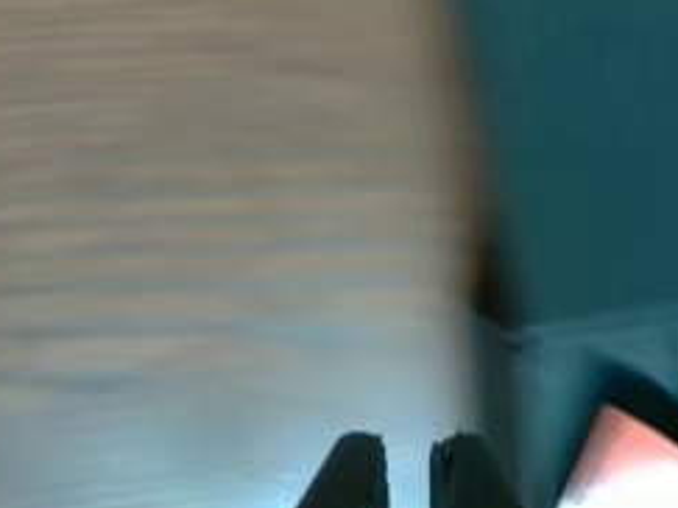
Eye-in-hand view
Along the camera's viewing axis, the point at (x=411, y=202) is 13.4 inches out.
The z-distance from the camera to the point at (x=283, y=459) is 13.6 inches.
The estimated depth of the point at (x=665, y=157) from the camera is 11.2 inches.
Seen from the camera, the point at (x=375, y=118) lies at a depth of 13.2 inches.
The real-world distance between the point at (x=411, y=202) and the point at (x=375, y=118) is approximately 1.3 inches.
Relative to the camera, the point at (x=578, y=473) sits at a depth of 13.2 inches.
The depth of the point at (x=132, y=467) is 13.3 inches.
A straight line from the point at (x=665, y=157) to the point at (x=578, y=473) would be 4.9 inches long.
